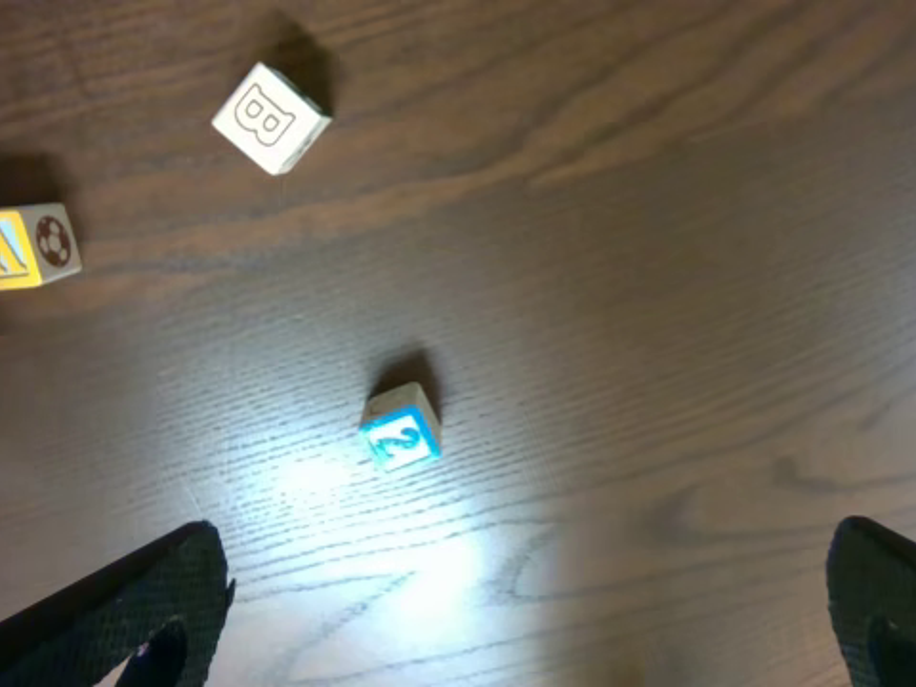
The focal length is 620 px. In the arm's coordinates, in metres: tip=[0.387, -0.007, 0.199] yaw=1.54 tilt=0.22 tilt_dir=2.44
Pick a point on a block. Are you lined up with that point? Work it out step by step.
Block: at (270, 121)
Spot straight below the gripper: (458, 302)
Offset right in the image ≈ -0.071 m
Offset up in the image ≈ 0.079 m
Image right, in the arm's axes = (cos(yaw), sin(yaw)) = (cos(1.54), sin(1.54)) = (0.031, 1.000)
Image up, in the arm's axes = (-sin(yaw), cos(yaw)) = (-1.000, 0.031)
Move = offset right × image right + offset up × image up = -0.071 × (0.031, 1.000) + 0.079 × (-1.000, 0.031) = (-0.081, -0.069) m
New position = tip + move = (0.387, -0.007) + (-0.081, -0.069) = (0.306, -0.076) m
Length of the move = √((-0.081)² + (-0.069)²) = 0.106 m
Lined up (within 0.02 m)? 0.106 ≥ 0.02, so no
